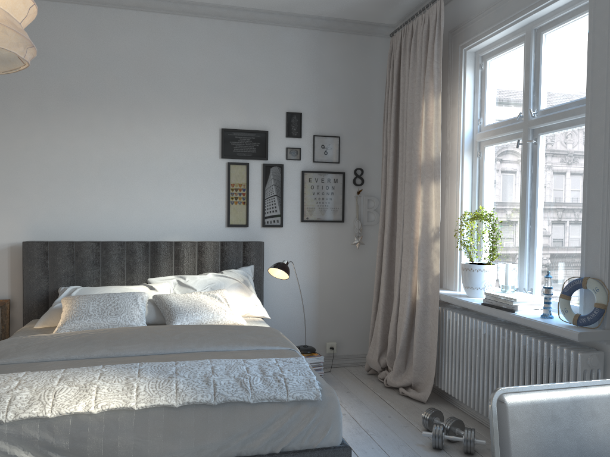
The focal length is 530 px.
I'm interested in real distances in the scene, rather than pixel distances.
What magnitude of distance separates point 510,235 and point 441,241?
630 mm

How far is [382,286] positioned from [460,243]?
27.8 inches

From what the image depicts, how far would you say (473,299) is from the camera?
322cm

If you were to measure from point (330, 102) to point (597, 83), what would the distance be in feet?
7.39

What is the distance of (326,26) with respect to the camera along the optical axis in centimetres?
422

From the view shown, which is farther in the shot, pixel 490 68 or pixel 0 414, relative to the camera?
pixel 490 68

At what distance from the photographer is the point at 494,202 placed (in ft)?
11.1

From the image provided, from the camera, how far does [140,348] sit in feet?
8.58

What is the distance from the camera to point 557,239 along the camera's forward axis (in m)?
2.84

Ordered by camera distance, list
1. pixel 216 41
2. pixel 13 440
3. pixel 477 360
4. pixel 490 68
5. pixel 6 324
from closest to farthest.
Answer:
pixel 13 440 → pixel 477 360 → pixel 490 68 → pixel 6 324 → pixel 216 41

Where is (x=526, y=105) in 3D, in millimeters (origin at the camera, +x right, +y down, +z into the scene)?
(1260, -756, 3008)

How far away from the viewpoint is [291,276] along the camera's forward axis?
4.28m

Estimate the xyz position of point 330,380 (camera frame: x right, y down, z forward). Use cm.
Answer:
(19, 108, 401)

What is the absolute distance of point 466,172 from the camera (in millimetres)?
3513

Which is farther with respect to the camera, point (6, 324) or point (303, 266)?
point (303, 266)

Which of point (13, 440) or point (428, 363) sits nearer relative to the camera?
point (13, 440)

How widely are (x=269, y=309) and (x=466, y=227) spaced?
5.53ft

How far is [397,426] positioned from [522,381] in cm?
81

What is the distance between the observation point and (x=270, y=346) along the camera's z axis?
2.78 meters

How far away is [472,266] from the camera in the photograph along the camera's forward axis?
3230 millimetres

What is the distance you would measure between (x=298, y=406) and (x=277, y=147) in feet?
8.39

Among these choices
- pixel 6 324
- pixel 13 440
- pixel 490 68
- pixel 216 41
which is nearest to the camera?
pixel 13 440

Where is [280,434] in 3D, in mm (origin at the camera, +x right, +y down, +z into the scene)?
(-93, 756, 2036)
